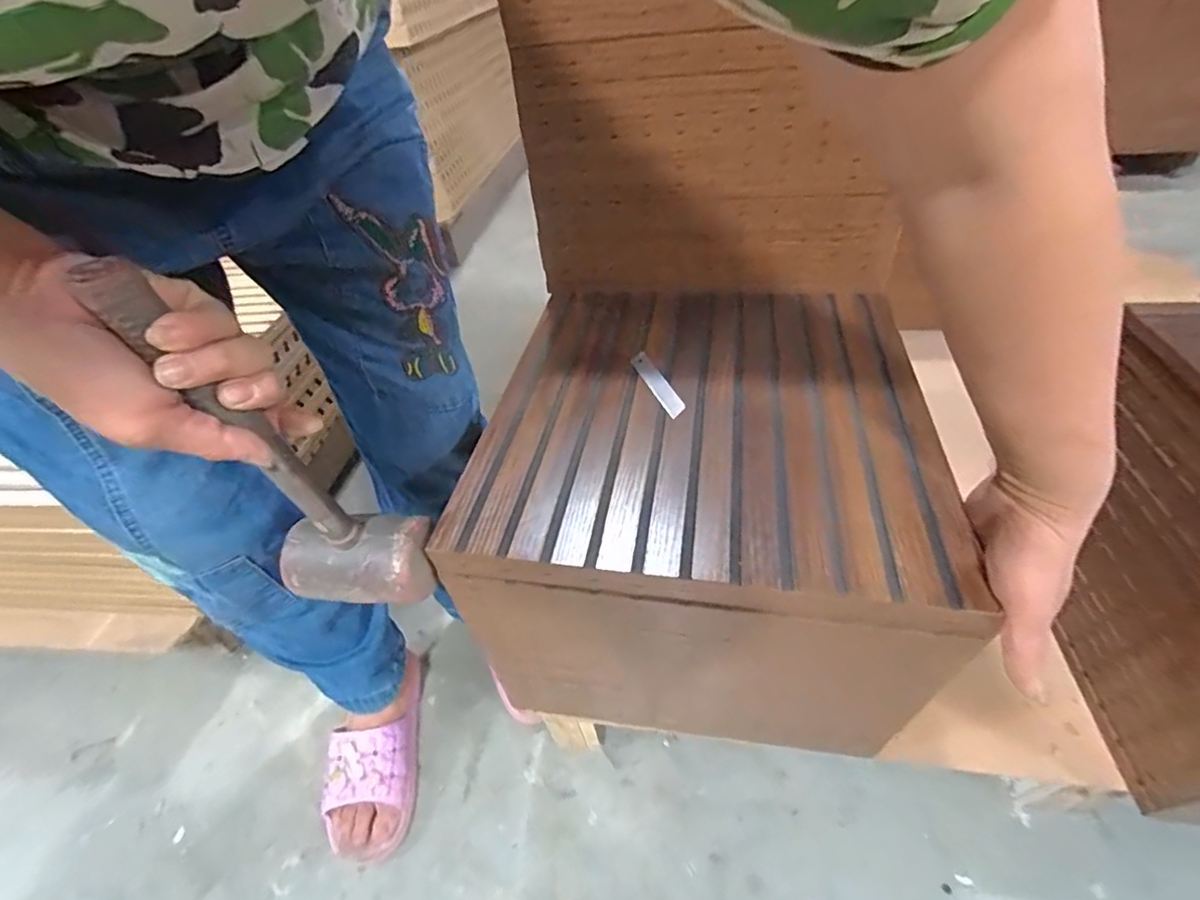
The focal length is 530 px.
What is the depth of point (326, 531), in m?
0.287
